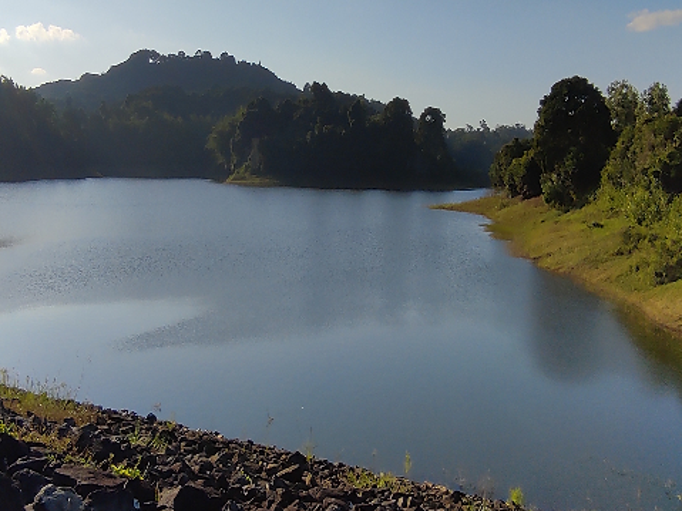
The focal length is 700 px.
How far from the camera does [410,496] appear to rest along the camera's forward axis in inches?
295

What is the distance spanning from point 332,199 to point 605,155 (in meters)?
28.4

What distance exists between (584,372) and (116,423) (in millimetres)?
9120

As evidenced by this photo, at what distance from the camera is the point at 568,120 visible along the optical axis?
135 feet

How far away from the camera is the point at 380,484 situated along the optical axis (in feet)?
26.2

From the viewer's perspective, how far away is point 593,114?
4080 cm

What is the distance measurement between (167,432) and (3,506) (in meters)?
4.98

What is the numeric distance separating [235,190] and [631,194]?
5054cm

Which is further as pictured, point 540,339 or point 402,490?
point 540,339

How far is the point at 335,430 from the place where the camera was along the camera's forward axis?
10.2m

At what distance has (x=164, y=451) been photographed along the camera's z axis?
737 cm

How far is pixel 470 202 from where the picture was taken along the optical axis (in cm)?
5547

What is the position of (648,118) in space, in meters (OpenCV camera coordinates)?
(13.76, -6.25, 32.95)

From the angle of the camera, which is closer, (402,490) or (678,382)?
(402,490)

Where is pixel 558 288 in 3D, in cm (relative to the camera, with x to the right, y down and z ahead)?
(673, 98, 2287)

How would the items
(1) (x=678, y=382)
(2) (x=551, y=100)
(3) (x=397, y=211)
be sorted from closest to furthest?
(1) (x=678, y=382) → (2) (x=551, y=100) → (3) (x=397, y=211)

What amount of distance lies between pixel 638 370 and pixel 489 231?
25965 mm

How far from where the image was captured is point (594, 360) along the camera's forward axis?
1473 cm

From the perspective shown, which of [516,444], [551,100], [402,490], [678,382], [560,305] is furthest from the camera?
[551,100]

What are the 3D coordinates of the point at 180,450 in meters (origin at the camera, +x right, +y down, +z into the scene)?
(-1.80, 2.16, 7.75)

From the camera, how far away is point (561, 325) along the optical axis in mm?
17630

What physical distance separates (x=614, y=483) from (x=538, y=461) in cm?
89
